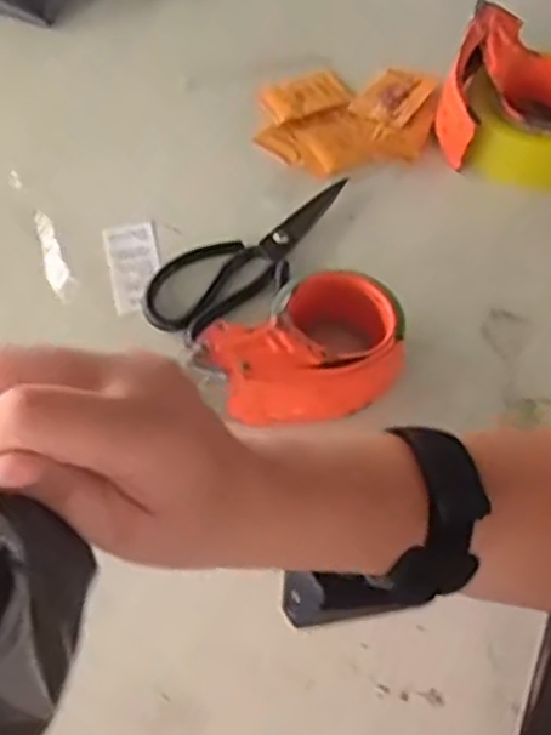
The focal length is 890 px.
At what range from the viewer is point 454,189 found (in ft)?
2.56

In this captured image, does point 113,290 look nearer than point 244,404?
No

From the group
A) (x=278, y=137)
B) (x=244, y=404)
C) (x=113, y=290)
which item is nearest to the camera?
(x=244, y=404)

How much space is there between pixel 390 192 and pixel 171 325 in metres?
0.23

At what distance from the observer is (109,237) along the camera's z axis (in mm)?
748

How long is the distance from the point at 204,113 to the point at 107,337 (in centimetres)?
26.3

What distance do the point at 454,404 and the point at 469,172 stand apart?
0.24 meters

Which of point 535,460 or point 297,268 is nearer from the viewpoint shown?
point 535,460

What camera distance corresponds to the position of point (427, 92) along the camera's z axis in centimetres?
86.5

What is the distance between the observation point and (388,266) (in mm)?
734

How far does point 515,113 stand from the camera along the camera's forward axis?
2.539 feet

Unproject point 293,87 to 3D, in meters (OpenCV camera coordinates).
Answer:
(0.017, -0.256, 0.848)

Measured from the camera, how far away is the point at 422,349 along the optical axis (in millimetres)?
697

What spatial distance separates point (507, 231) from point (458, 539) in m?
0.45

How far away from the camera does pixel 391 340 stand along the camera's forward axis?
2.068ft

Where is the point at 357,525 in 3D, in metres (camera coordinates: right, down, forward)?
(0.032, 0.061, 0.338)

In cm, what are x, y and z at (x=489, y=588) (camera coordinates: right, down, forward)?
(9.2, 9.6, 37.6)

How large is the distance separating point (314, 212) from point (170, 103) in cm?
18.5

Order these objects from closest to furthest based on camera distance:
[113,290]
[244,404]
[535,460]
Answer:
[535,460] → [244,404] → [113,290]

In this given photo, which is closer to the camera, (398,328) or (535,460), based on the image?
(535,460)

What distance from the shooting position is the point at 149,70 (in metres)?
0.87

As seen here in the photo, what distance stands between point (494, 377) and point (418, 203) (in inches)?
6.74

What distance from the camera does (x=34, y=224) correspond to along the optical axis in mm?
762
